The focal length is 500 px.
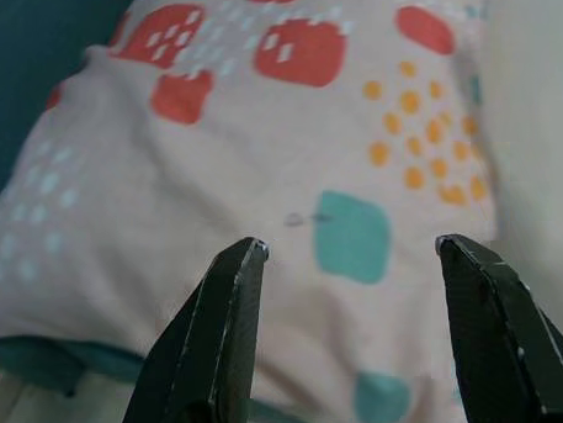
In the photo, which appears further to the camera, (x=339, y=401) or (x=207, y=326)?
(x=339, y=401)

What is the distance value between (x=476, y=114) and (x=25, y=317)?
0.357 meters

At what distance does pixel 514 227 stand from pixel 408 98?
144 millimetres

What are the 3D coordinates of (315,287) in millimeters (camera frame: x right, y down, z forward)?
(21, 43, 289)

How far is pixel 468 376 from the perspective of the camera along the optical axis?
0.089 meters

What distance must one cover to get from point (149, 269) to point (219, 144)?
8.6 cm

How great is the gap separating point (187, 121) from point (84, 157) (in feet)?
0.251

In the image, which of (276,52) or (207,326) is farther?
(276,52)

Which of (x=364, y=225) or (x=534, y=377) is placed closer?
(x=534, y=377)

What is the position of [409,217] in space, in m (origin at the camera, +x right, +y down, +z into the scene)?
(0.079, 0.004, 0.306)

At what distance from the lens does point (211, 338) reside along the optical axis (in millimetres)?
79

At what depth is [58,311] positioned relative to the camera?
35.2 cm

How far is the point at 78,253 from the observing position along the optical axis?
1.087 feet

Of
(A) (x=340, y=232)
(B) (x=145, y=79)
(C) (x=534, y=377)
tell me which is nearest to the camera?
(C) (x=534, y=377)

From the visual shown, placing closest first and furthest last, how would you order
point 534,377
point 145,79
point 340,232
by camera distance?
1. point 534,377
2. point 340,232
3. point 145,79

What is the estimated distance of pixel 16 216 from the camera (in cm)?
35.6

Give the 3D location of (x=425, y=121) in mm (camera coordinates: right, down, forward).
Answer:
(98, -61, 334)

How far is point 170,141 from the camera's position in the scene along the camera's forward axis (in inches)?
12.65

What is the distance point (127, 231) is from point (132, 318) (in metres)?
0.056

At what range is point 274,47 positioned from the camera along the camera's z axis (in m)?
0.360

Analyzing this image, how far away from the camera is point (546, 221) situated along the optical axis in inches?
15.24

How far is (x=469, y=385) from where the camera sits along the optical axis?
88mm

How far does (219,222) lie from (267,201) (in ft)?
0.100
